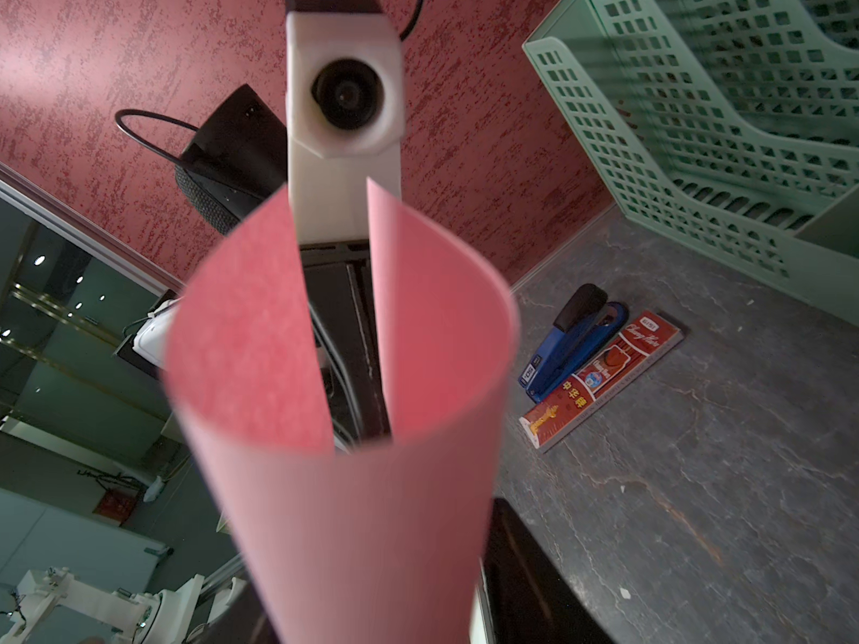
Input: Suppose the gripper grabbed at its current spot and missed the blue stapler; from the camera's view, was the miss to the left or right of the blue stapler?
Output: Left
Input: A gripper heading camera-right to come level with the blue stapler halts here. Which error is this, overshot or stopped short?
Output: Stopped short
